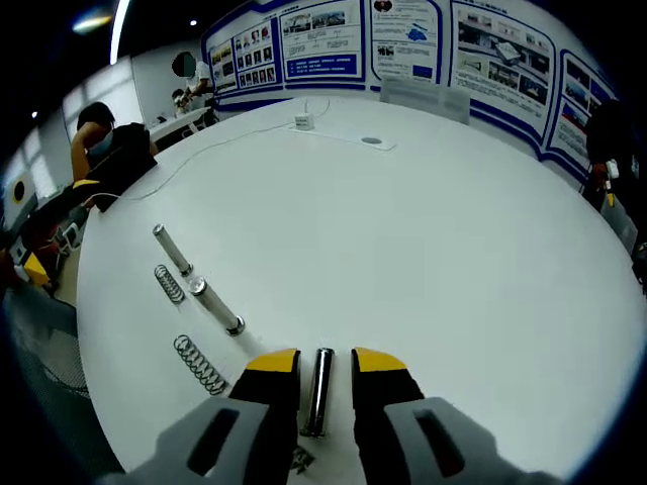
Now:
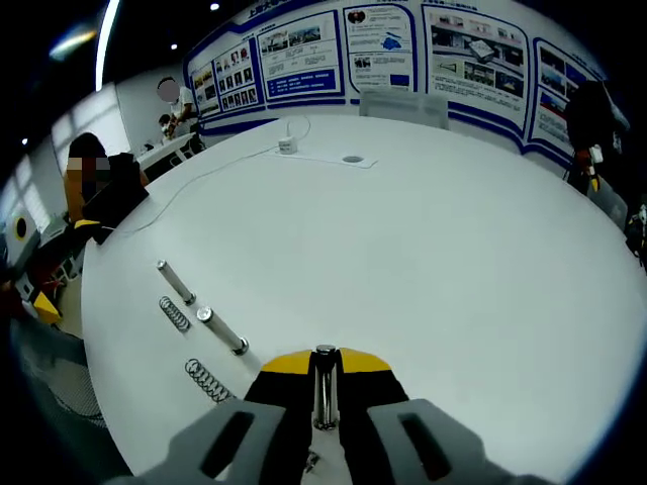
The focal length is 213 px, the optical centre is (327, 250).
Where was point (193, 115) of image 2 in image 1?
[209, 90]
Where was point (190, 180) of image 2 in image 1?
[200, 150]
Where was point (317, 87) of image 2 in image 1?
[338, 71]
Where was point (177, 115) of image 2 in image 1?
[192, 89]
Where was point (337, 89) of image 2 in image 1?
[357, 74]
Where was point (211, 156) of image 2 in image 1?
[224, 128]
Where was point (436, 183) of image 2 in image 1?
[456, 174]
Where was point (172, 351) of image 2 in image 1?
[164, 325]
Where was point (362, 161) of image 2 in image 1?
[381, 143]
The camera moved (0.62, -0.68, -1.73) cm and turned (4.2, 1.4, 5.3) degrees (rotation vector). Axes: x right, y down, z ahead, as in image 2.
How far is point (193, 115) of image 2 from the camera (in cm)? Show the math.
Match in image 1: (209, 90)
Lens distortion: too large to triangulate
Depth ≈ 185.8 cm
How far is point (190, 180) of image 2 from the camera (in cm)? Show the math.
Match in image 1: (200, 150)
Lens distortion: too large to triangulate
Depth ≈ 46.2 cm
